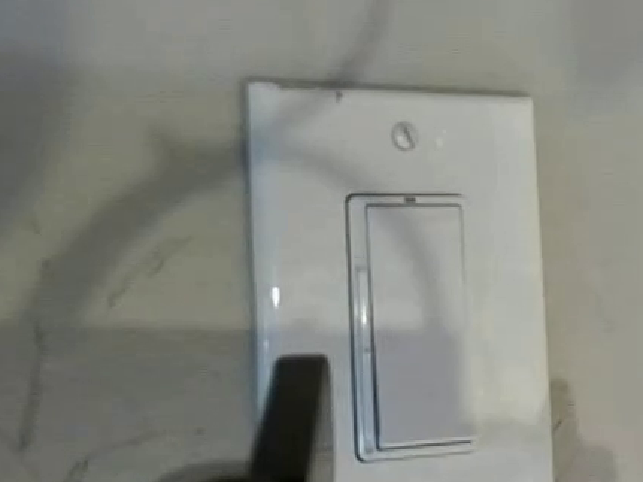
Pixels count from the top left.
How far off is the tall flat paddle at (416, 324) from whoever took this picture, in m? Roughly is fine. Around 0.28m.
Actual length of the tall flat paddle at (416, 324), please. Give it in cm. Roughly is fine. It comes to about 7cm.
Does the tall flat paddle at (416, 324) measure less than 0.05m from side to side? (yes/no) yes
